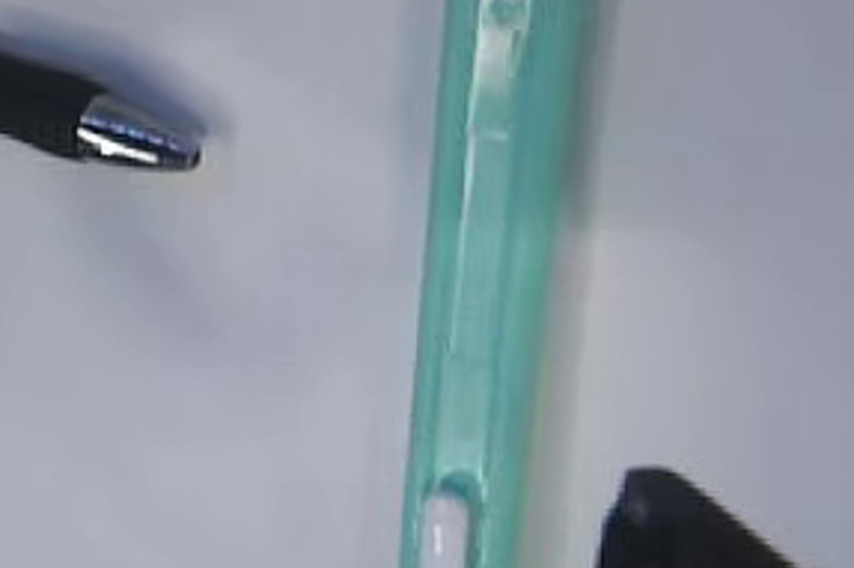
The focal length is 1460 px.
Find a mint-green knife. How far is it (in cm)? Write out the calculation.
Pixel: (510, 168)
Edge pixels: (434, 173), (575, 191)
Apparent size = sqrt((575 - 434)^2 + (191 - 173)^2) = 142 px
Physical size: about 1.8 cm
Distance from the camera = focal length * physical size / apparent size = 1460 * 1.8 / 142 = 18.5 cm
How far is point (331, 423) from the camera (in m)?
0.210
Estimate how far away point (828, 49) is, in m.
0.160
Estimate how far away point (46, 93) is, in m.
0.202
